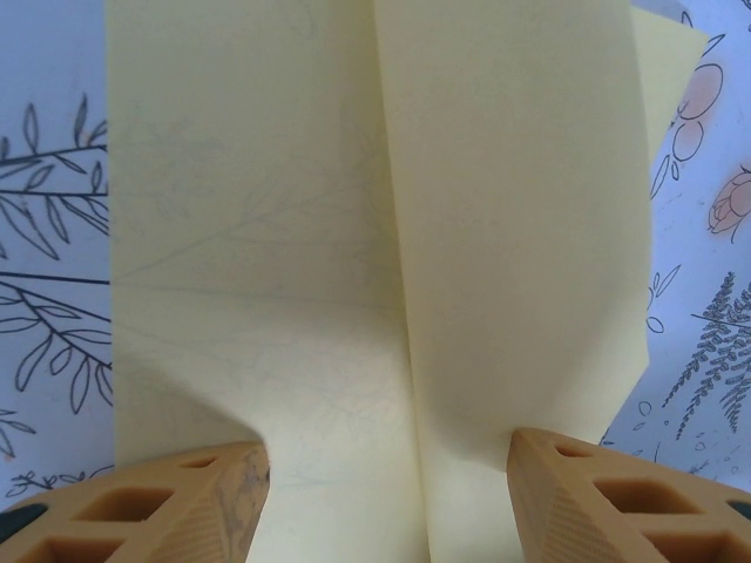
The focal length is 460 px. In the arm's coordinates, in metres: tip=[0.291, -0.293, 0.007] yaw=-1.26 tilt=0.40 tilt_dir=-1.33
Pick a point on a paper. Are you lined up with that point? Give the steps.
Paper: at (55, 372)
Going straight down, the gripper lands at: (365, 428)
Offset right in the image ≈ -0.049 m
Offset up in the image ≈ 0.033 m
Image right, in the arm's axes = (cos(yaw), sin(yaw)) = (cos(-1.26), sin(-1.26)) = (0.306, -0.952)
Image up, in the arm's axes = (-sin(yaw), cos(yaw)) = (0.952, 0.306)
Move = offset right × image right + offset up × image up = -0.049 × (0.306, -0.952) + 0.033 × (0.952, 0.306) = (0.016, 0.057) m
Target = tip + move = (0.291, -0.293) + (0.016, 0.057) = (0.307, -0.236) m
Distance to move = √(0.016² + 0.057²) = 0.059 m
Lined up (within 0.02 m)? 0.059 ≥ 0.02, so no
